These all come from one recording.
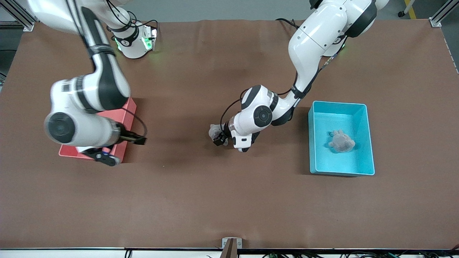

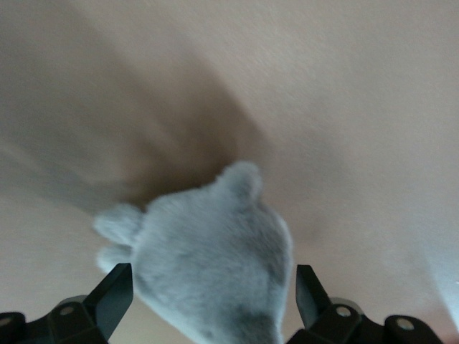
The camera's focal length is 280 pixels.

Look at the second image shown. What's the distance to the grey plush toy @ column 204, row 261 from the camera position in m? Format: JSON {"result_m": 0.134}
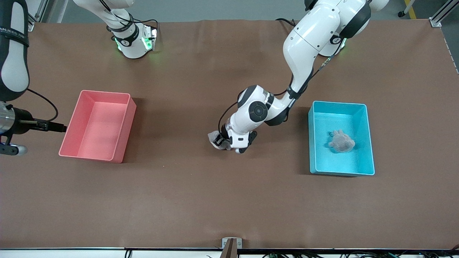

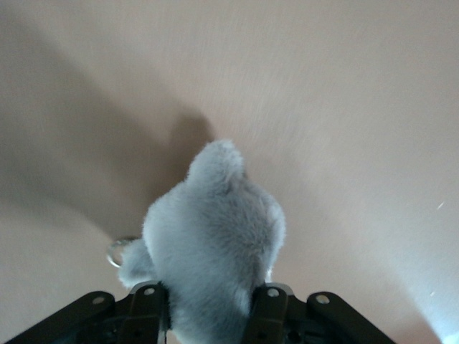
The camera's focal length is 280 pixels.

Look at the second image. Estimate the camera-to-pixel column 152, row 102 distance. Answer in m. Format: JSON {"result_m": 0.133}
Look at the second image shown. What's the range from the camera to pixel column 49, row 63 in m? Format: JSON {"result_m": 0.117}
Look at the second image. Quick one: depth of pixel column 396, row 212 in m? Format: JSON {"result_m": 0.205}
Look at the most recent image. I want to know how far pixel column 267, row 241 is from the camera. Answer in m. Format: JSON {"result_m": 0.124}
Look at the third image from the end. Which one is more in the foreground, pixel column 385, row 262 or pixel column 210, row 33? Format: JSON {"result": "pixel column 210, row 33"}
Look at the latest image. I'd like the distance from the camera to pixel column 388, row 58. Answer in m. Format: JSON {"result_m": 0.149}
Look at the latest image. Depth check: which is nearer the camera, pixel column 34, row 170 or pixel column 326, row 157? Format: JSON {"result": "pixel column 34, row 170"}
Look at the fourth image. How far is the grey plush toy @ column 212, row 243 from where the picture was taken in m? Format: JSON {"result_m": 0.118}
